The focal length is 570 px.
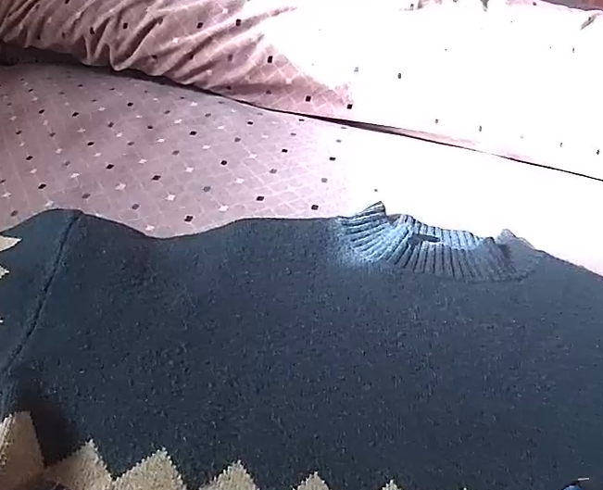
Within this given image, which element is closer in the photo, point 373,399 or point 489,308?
point 373,399

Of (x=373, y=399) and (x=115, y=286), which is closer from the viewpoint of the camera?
(x=373, y=399)

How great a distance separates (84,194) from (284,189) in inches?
7.65

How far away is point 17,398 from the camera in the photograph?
29.5cm

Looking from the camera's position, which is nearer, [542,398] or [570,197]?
[542,398]

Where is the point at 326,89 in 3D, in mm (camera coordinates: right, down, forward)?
(30, -191, 683)

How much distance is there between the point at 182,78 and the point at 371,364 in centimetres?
51.4

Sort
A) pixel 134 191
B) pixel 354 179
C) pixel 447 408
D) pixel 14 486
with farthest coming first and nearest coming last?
pixel 354 179 > pixel 134 191 > pixel 447 408 > pixel 14 486

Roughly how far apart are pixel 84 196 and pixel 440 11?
1.703 feet

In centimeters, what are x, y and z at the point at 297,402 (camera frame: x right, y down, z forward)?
(-0.2, 9.4, 33.4)

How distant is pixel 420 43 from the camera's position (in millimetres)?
676

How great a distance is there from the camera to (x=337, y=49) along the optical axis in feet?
2.211

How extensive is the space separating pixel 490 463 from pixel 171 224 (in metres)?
0.334

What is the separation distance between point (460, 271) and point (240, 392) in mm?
218

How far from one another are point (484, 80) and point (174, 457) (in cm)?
57.0

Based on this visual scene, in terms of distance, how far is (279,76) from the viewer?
2.253 ft

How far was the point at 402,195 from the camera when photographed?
0.569 metres

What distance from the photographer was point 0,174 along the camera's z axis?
546mm

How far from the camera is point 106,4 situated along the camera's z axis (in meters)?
0.691

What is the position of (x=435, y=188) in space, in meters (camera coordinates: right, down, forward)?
(0.140, -0.061, 0.590)

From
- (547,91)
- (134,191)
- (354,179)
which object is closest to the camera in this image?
(134,191)

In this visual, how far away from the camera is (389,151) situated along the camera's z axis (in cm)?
64.9

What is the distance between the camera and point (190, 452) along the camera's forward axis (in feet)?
0.962
